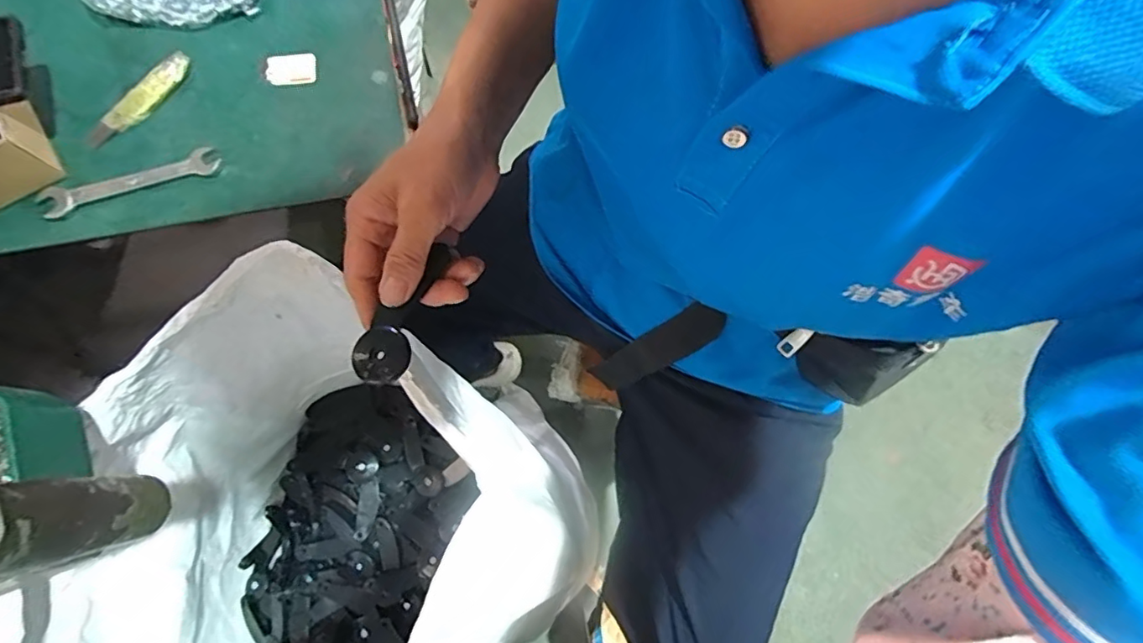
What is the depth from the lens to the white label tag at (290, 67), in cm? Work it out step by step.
Edges: (263, 72), (316, 68)
Physical span parallel to the image plane ≈ 4.8 cm
Apparent span = √((316 - 263)² + (72 - 68)²) = 53 px
Focal length ≈ 550 px
Distance = focal length · physical span / apparent span = 550 · 4.8 / 53 = 49.8 cm
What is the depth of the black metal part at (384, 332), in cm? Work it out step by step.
Edges: (437, 243), (367, 383)
Physical span parallel to the image plane ≈ 9.4 cm
Apparent span = √((437 - 367)² + (383 - 243)²) = 157 px
Distance = focal length · physical span / apparent span = 550 · 9.4 / 157 = 32.9 cm
